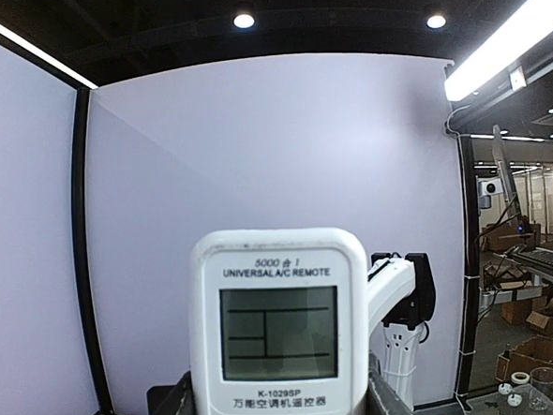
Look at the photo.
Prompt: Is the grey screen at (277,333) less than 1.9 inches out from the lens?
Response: Nope.

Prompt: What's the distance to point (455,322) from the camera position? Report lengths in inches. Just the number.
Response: 27.1

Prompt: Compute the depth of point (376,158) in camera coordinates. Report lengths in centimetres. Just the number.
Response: 72.4

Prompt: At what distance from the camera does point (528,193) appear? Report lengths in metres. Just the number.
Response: 3.699

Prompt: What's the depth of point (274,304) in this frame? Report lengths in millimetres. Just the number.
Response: 81

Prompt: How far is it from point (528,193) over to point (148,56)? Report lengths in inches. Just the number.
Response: 205.5

